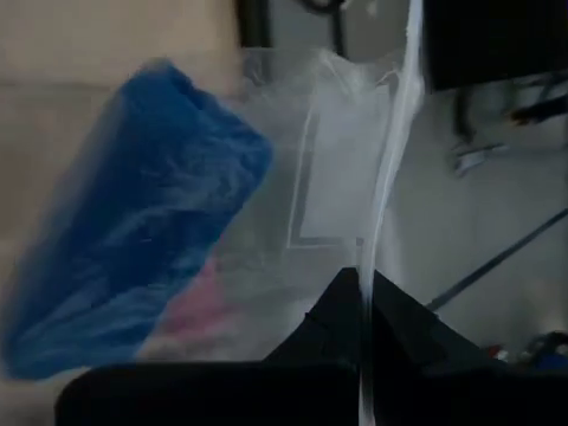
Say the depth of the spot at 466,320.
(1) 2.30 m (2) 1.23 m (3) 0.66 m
(1) 2.30 m
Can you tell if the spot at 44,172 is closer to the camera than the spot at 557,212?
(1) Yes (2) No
(1) Yes
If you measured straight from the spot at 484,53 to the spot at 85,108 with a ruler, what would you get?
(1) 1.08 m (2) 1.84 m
(2) 1.84 m
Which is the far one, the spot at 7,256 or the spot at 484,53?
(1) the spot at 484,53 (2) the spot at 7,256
(1) the spot at 484,53
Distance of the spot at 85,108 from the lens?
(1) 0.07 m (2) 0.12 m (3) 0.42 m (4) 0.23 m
(4) 0.23 m
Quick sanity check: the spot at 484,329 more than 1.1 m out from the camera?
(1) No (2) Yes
(2) Yes
